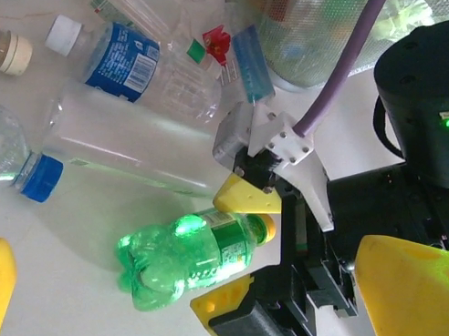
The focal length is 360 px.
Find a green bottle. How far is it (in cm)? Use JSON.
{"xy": [207, 246], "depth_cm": 28.5}
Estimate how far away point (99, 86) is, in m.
0.301
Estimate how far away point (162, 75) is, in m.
0.315
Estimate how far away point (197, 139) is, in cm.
32.3
